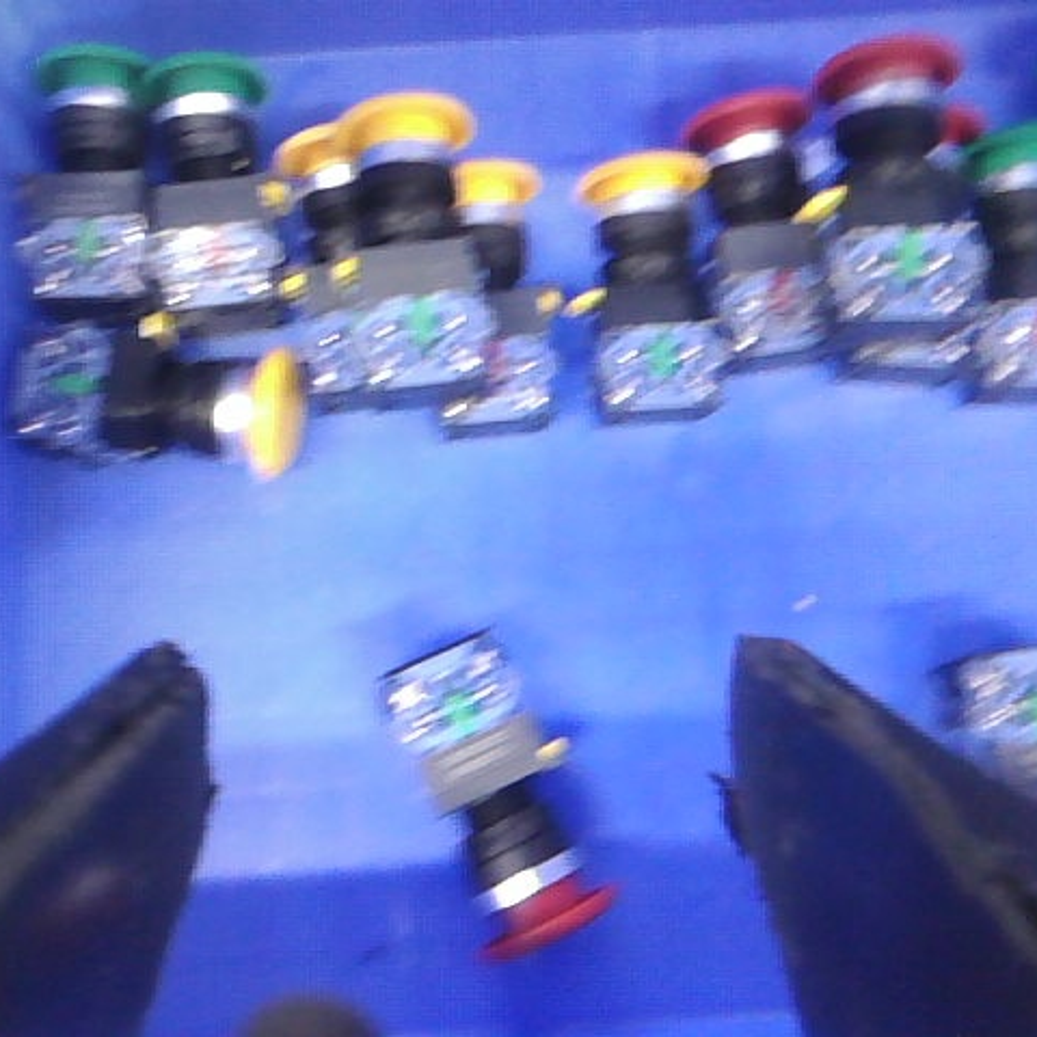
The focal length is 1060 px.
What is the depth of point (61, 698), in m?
0.306
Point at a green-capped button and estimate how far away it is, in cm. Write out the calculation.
Position in the image: (204, 70)
Opposite edges: (147, 80), (262, 77)
Size in pixels = sqrt((262 - 147)**2 + (80 - 77)**2) = 115 px
True size ~ 3.3 cm
Distance = focal length * true size / size in pixels = 1060 * 3.3 / 115 = 30.4 cm
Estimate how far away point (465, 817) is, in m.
0.282
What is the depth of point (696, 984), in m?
0.292
